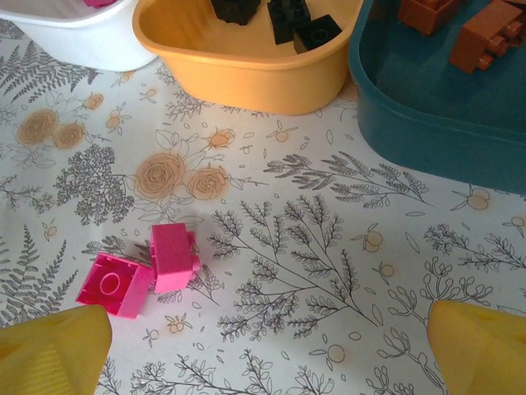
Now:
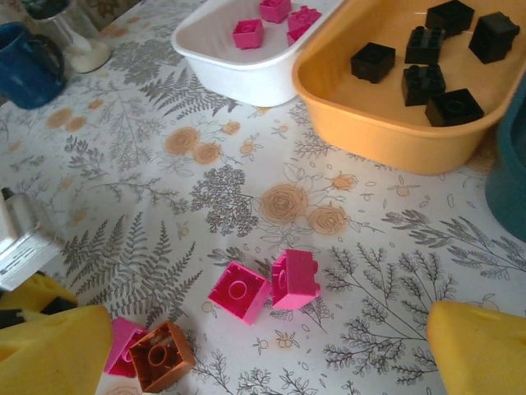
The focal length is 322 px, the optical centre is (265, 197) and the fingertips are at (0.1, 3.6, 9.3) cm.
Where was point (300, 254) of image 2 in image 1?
[170, 228]
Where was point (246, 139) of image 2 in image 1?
[112, 111]
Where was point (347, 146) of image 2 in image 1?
[218, 99]
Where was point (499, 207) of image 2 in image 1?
[371, 135]
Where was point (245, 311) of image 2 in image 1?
[119, 305]
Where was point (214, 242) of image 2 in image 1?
[88, 235]
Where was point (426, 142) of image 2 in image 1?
[289, 76]
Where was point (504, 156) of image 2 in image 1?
[355, 76]
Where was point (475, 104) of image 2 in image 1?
[336, 28]
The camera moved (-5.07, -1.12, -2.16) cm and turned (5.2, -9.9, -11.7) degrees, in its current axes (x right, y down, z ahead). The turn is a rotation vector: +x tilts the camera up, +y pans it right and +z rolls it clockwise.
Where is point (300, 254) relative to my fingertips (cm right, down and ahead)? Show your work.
In image 1: (170, 228)
Lens distortion: small
Corrected for the turn = (170, 228) rotated by (-5.2, 9.9, 11.7) degrees = (220, 242)
Disparity in x = 220 − 300 = -80 px
Pixels from centre = 220 − 265 = -45 px
Depth = (focal length × move right − pixels from centre × move ahead) / disparity = (322 × (-5.07) − (-45) × (-2.16)) / (-80) = (-1632.54 − 97.2) / (-80) = -1729.74 / (-80) = 21.6 cm
Right of the camera = (x − centre x) × depth / focal length = (300 − 265) × 21.6 / 322 = 2.3 cm
Down from the camera = (y − centre y) × depth / focal length = (254 − 197) × 21.6 / 322 = 3.8 cm
From the fingertips = (right, down, depth) − fingertips = (2.3, 3.8, 21.6) − (0.1, 3.6, 9.3) = (2.2, 0.2, 12.3) cm
Is that point where the fingertips would close? no
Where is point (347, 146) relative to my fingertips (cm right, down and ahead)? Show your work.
In image 1: (218, 99)
Lens distortion: small
Corrected for the turn = (218, 99) rotated by (-5.2, 9.9, 11.7) degrees = (291, 129)
Disparity in x = 291 − 347 = -56 px
Pixels from centre = 291 − 265 = 26 px
Depth = (focal length × move right − pixels from centre × move ahead) / disparity = (322 × (-5.07) − 26 × (-2.16)) / (-56) = (-1632.54 − (-56.16)) / (-56) = -1576.38 / (-56) = 28.1 cm
Right of the camera = (x − centre x) × depth / focal length = (347 − 265) × 28.1 / 322 = 7.2 cm
Down from the camera = (y − centre y) × depth / focal length = (146 − 197) × 28.1 / 322 = -4.5 cm
From the fingertips = (right, down, depth) − fingertips = (7.2, -4.5, 28.1) − (0.1, 3.6, 9.3) = (7.1, -8.1, 18.8) cm
Is that point where the fingertips would close? no
